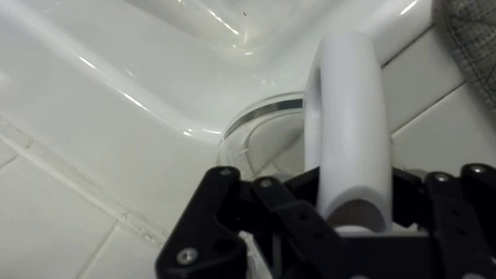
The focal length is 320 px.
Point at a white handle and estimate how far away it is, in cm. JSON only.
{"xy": [353, 124], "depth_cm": 13.9}
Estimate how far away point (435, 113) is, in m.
0.275
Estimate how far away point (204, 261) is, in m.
0.086
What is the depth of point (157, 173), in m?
0.321
